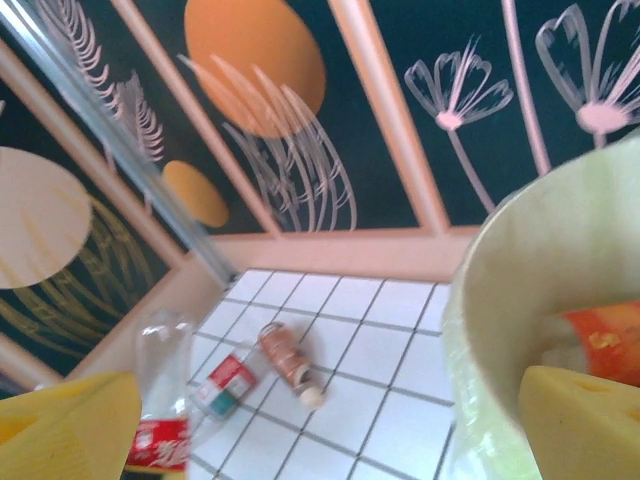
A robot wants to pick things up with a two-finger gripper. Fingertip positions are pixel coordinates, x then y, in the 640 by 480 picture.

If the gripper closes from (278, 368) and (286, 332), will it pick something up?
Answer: No

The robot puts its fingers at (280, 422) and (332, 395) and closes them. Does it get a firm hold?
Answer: No

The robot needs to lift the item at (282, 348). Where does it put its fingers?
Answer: [[271, 377], [309, 350]]

